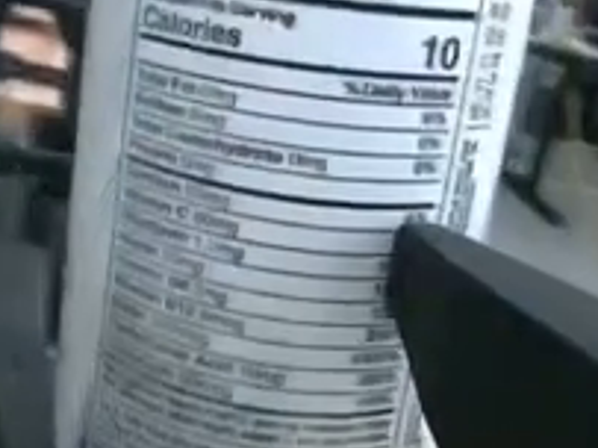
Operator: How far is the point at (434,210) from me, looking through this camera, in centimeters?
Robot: roughly 11.5 centimeters
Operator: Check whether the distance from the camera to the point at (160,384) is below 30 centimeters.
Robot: yes
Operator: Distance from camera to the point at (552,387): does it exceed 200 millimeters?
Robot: no
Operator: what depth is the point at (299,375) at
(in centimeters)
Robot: roughly 11.6 centimeters
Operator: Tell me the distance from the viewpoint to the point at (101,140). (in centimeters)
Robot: roughly 11.8 centimeters
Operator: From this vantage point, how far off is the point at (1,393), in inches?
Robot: roughly 6.5 inches
